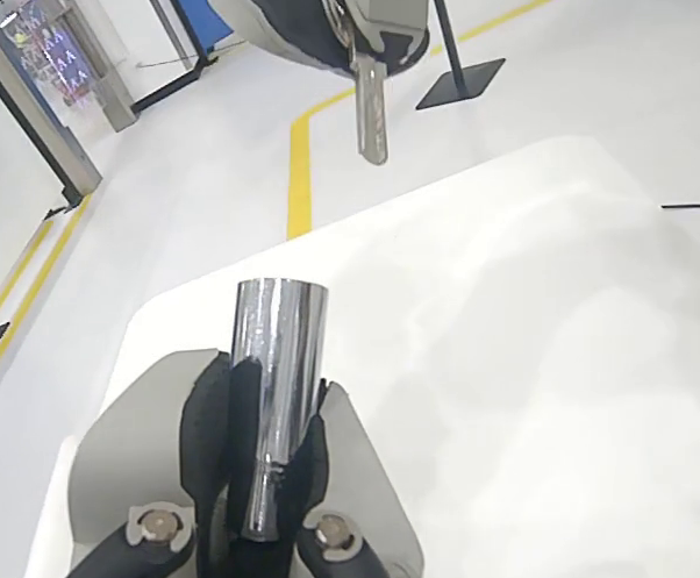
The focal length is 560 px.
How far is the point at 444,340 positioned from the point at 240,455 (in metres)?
0.43

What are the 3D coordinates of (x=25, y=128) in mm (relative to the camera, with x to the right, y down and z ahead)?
(-2149, -1122, 3576)

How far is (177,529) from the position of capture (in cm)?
7.9

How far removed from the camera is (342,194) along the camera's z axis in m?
2.27

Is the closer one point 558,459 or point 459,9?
point 558,459

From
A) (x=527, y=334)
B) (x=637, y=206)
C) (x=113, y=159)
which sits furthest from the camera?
(x=113, y=159)

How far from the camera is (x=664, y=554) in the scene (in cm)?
32.5

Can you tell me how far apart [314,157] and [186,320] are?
204.3cm

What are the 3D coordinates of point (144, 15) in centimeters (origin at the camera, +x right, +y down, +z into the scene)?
(-167.8, -226.8, 474.7)

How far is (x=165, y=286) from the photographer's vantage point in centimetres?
226.3

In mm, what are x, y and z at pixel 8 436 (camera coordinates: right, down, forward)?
(-1271, 530, 1830)

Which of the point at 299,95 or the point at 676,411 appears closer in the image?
the point at 676,411

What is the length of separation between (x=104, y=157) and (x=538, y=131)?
358.3 cm

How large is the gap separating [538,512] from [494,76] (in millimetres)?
2452

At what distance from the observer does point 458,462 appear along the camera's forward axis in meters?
0.41

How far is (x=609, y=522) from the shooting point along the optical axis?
0.35 m

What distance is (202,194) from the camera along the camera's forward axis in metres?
2.90

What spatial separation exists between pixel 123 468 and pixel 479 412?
1.279ft

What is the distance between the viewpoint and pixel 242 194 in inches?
106.01

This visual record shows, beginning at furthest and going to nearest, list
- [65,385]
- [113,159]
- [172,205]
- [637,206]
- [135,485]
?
[113,159] > [172,205] > [65,385] > [637,206] > [135,485]

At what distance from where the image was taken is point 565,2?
2868 mm

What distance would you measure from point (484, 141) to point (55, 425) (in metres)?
1.80

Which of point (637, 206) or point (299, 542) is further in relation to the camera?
point (637, 206)
